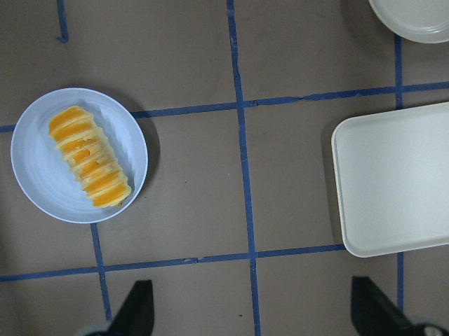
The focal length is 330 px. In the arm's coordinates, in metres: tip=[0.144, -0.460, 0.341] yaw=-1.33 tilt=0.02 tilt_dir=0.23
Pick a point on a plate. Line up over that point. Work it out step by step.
Plate: at (45, 180)
Going straight down, the gripper lands at: (234, 184)
Error right in the picture: about -0.291 m
Error up in the picture: about 0.015 m
Picture right, in the arm's axes = (cos(yaw), sin(yaw)) = (cos(-1.33), sin(-1.33)) = (0.238, -0.971)
Picture up, in the arm's axes = (-sin(yaw), cos(yaw)) = (0.971, 0.238)
Move = error right * picture right + error up * picture up = -0.291 * (0.238, -0.971) + 0.015 * (0.971, 0.238) = (-0.055, 0.286) m
Target = tip + move = (0.144, -0.460) + (-0.055, 0.286) = (0.089, -0.174) m
Distance to move = sqrt((-0.055)^2 + 0.286^2) = 0.291 m
Lined up before moving (within 0.02 m)? 0.291 >= 0.02, so no
